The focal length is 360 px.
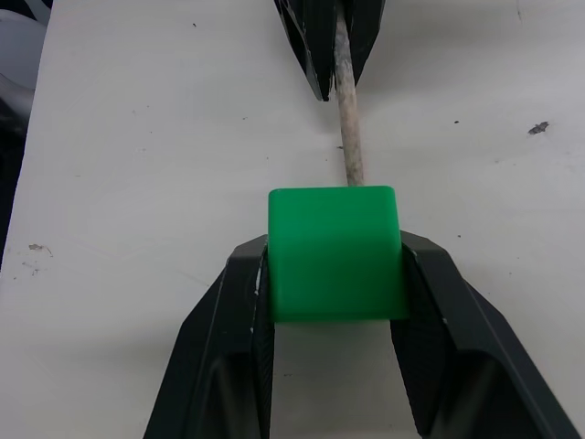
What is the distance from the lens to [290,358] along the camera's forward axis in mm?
85

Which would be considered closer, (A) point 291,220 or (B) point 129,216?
(A) point 291,220

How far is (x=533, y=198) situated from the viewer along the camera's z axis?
0.100 m

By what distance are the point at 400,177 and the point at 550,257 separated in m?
0.045

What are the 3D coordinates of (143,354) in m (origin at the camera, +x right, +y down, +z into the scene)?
(-0.038, 0.035, 0.091)

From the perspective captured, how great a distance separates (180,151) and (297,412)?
77mm

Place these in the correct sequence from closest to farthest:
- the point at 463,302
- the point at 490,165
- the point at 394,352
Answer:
the point at 463,302
the point at 394,352
the point at 490,165

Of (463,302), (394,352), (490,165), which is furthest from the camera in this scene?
(490,165)

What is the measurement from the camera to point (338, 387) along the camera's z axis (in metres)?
0.079

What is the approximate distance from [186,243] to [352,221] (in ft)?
0.159

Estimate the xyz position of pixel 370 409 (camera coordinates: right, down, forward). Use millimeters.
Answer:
(17, 41, 76)

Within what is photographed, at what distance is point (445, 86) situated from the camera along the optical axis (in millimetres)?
110

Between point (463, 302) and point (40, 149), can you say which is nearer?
point (463, 302)

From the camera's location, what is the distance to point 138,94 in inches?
4.47

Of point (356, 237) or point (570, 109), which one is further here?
point (570, 109)

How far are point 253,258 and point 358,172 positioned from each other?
34 millimetres

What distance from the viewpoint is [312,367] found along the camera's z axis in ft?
0.272

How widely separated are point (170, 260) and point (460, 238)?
0.079m

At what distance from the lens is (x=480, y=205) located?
0.099 metres

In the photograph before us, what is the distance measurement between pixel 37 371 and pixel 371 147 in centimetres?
10.7

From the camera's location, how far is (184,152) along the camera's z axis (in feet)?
0.352

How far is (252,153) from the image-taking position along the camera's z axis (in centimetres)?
10.6

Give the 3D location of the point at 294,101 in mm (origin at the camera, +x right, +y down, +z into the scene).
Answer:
(1, -36, 110)
